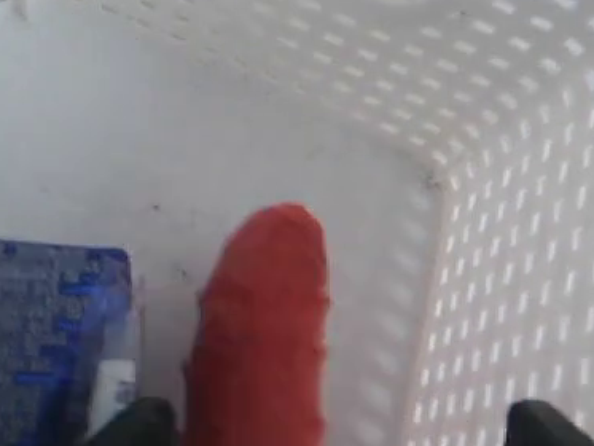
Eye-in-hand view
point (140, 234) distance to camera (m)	0.186
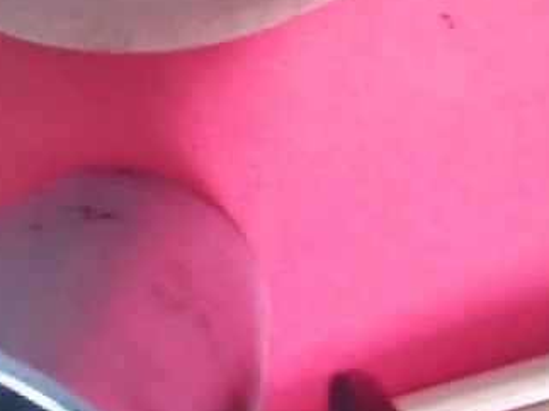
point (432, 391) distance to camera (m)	0.152
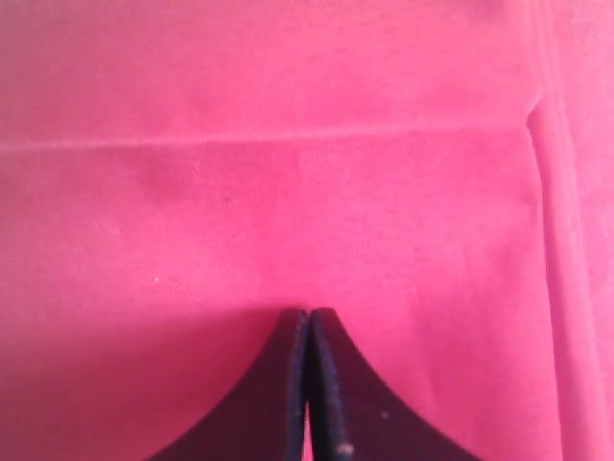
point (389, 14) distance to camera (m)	0.121
